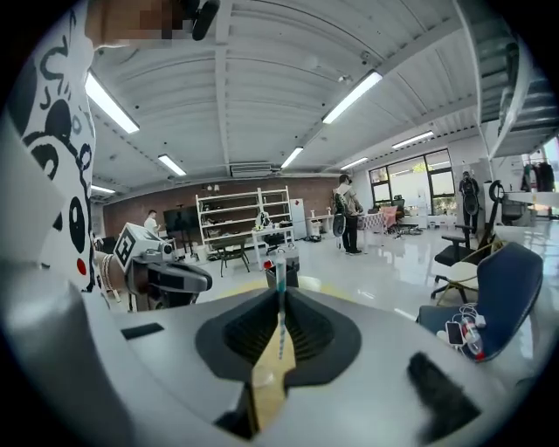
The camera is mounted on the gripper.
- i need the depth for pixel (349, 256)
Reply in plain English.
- Looks like 263 cm.
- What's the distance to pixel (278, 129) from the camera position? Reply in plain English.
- It's roughly 264 cm from the lens.
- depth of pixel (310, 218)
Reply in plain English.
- Roughly 508 cm.
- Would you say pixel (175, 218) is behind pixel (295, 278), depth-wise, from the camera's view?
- Yes
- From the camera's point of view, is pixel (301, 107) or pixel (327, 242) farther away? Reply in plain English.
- The more distant is pixel (327, 242).
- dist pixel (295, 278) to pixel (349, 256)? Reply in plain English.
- Straight line: 264 cm.
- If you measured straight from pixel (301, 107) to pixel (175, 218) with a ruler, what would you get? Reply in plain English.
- My estimate is 483 cm.
